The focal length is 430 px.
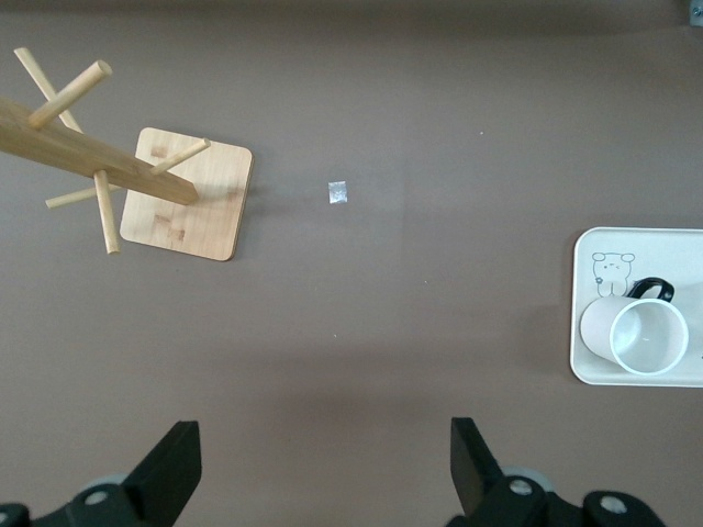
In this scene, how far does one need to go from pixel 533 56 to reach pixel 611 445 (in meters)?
0.557

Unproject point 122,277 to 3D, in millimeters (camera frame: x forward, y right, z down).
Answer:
(598, -329, 13)

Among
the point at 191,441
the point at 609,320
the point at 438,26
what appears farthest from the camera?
the point at 438,26

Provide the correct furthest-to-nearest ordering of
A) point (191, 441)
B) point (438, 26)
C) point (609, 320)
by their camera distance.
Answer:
point (438, 26) > point (609, 320) > point (191, 441)

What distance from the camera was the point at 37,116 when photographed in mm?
282

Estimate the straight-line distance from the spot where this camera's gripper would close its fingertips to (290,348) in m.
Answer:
0.444

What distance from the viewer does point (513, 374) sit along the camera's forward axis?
23.47 inches

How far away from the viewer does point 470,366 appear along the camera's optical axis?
0.596 metres

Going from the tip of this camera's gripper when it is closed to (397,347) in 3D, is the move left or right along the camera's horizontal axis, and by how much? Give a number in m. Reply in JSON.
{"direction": "right", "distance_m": 0.069}

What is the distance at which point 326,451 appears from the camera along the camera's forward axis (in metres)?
0.600

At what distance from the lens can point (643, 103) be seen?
586 millimetres

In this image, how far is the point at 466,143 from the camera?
1.935 ft

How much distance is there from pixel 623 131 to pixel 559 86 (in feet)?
0.357

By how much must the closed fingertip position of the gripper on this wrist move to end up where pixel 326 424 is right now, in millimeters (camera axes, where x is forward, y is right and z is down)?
(435, -30, 158)

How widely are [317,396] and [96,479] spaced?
1.118 ft

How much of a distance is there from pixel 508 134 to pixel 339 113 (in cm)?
23.5

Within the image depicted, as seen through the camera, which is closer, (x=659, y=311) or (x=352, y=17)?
(x=659, y=311)

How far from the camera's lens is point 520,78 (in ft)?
1.924

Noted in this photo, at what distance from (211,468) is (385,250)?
396 mm

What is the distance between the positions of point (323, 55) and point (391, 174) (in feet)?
0.624

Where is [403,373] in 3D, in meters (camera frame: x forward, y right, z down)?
(0.597, 0.068, 0.148)

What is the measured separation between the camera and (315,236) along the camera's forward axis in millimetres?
595

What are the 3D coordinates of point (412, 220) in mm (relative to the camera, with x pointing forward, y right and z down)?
(593, 80, -67)

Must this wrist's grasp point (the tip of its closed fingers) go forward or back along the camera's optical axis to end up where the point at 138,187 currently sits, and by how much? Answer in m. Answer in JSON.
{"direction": "forward", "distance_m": 0.288}

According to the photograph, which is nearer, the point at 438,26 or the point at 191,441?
the point at 191,441

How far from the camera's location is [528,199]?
1.939 feet

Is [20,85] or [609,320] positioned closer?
[609,320]
